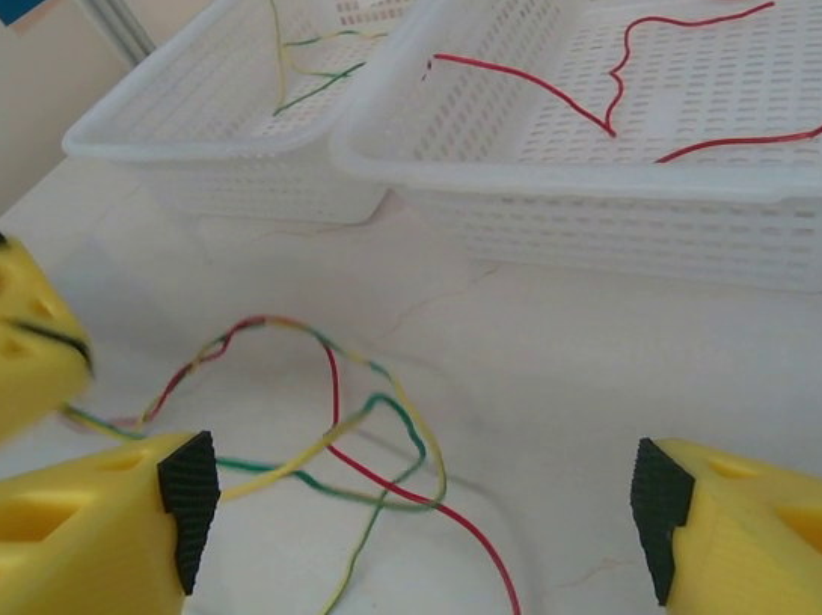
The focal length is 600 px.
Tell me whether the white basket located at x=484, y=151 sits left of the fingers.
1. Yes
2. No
2.
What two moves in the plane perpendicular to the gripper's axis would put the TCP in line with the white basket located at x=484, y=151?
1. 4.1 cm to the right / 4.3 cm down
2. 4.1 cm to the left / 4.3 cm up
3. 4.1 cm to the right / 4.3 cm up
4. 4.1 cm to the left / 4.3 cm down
1.
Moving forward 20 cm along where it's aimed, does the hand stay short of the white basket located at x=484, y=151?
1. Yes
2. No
1.
